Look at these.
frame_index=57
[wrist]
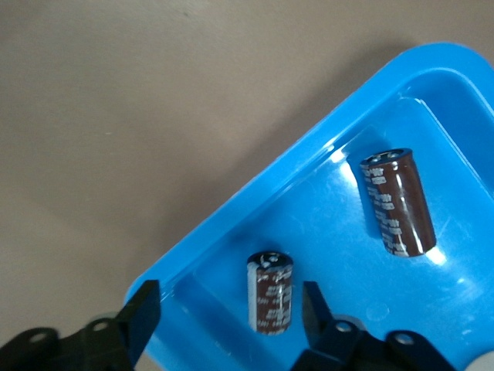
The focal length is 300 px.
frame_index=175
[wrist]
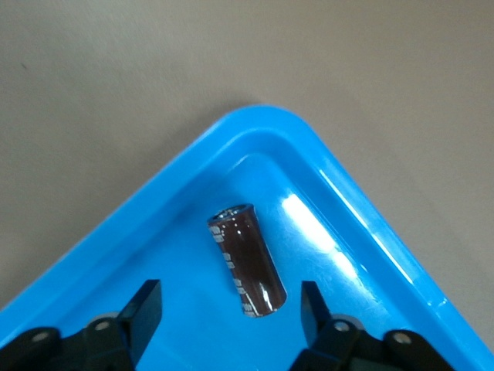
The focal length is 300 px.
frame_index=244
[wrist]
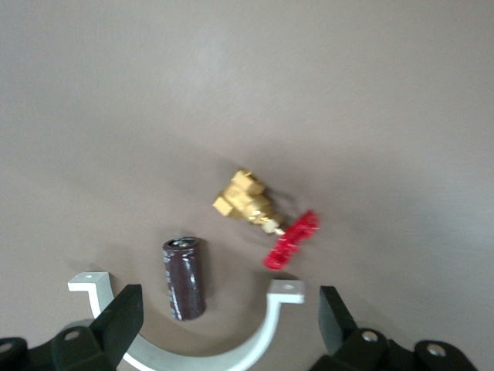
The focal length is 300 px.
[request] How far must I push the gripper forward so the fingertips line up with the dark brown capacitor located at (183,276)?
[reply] Estimated 69 mm.
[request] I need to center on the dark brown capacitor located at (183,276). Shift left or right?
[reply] Left.
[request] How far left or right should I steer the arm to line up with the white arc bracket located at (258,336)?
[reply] Best guess: 18 mm to the right.
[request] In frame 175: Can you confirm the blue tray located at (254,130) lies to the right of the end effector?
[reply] yes
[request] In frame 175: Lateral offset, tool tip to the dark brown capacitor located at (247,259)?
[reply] Just about 9 mm to the right.
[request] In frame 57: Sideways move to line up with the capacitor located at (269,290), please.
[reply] Around 23 mm to the right.
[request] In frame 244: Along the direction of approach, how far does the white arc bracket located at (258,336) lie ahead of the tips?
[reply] About 73 mm, forward only.
